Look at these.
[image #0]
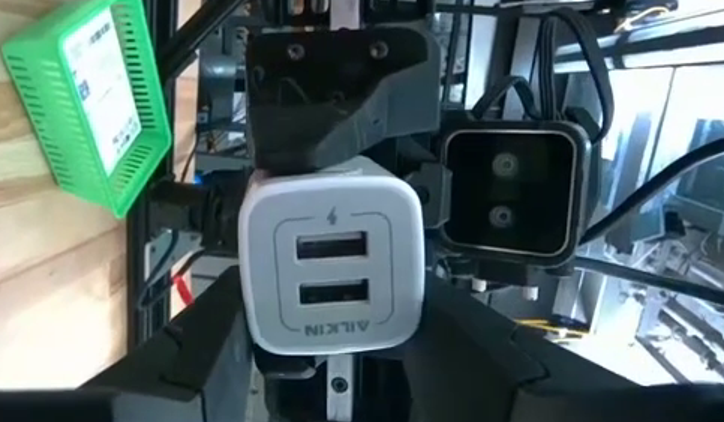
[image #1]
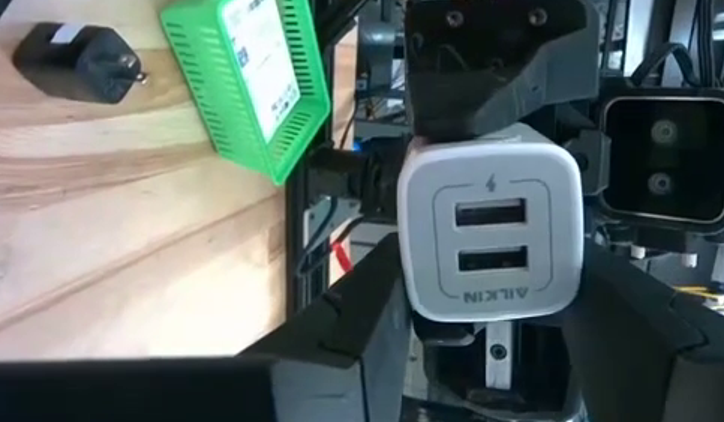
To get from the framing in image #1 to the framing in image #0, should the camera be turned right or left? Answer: right
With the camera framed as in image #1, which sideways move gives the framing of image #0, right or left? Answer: right
